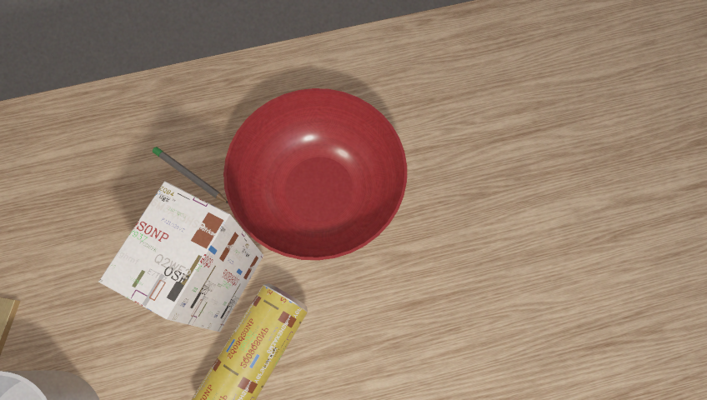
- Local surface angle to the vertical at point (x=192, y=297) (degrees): 0
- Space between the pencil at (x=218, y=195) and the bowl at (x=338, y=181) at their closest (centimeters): 3.2
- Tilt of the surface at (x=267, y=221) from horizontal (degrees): 45
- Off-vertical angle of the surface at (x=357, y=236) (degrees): 38
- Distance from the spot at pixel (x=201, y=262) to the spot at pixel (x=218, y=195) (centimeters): 19.1
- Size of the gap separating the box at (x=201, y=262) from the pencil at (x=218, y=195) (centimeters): 3.3
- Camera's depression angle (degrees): 72
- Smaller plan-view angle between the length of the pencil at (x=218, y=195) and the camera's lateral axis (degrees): 36
